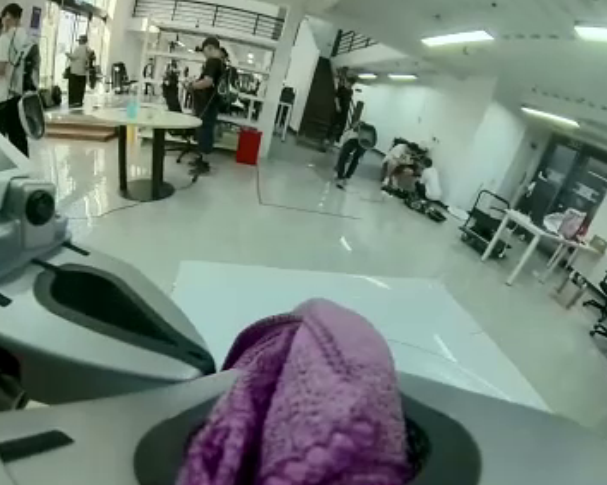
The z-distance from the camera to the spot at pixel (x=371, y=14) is 10 ft.
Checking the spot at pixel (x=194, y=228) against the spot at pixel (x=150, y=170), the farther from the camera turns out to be the spot at pixel (x=150, y=170).
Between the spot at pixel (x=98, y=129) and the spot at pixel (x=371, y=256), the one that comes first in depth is the spot at pixel (x=371, y=256).
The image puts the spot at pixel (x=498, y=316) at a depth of 7 ft.
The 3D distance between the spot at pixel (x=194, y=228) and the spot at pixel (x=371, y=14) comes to 13 ft.
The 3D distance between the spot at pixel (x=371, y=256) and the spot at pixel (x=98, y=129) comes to 15 ft.
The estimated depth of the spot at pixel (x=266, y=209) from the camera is 9 ft.
